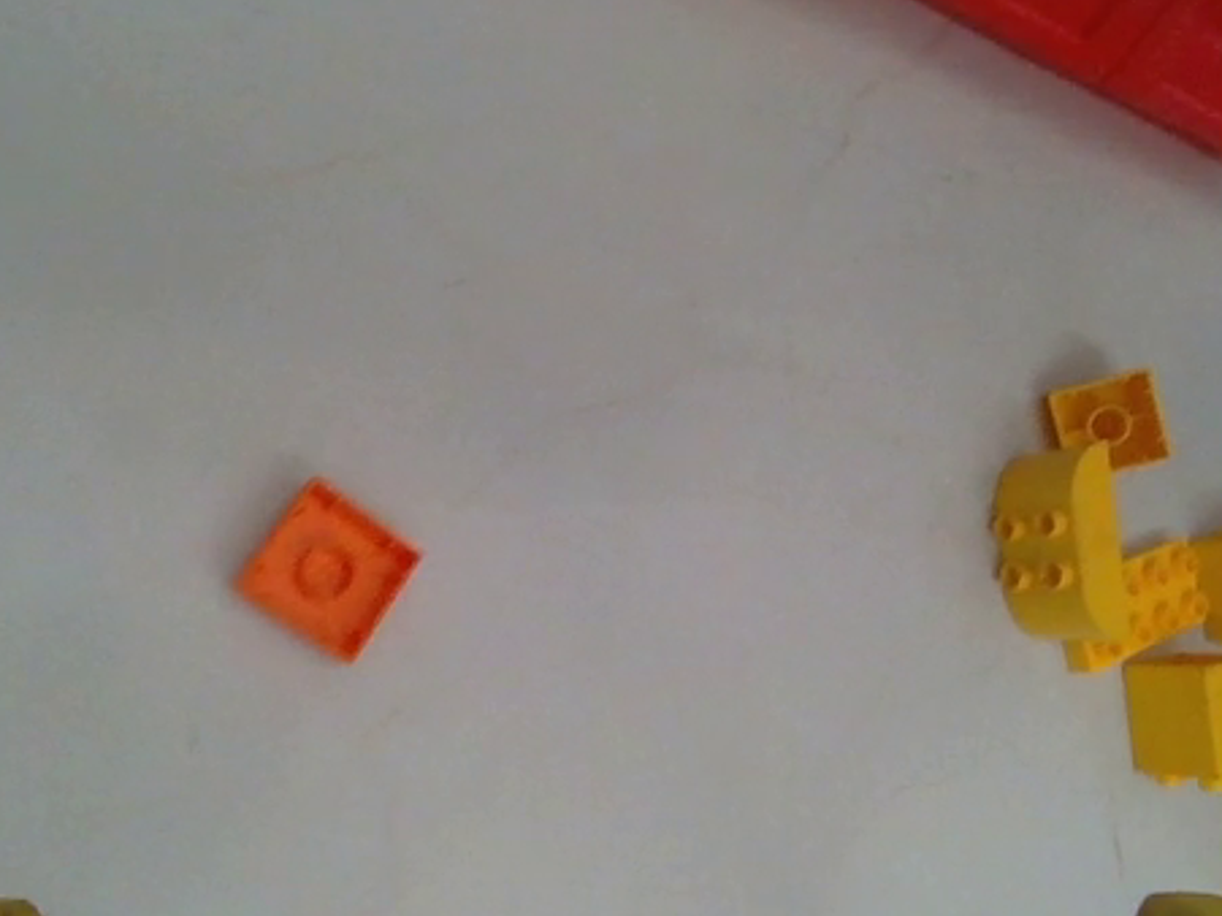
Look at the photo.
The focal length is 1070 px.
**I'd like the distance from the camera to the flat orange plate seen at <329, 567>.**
About 24.9 cm.

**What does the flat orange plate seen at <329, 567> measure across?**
That'd be about 3.3 cm.

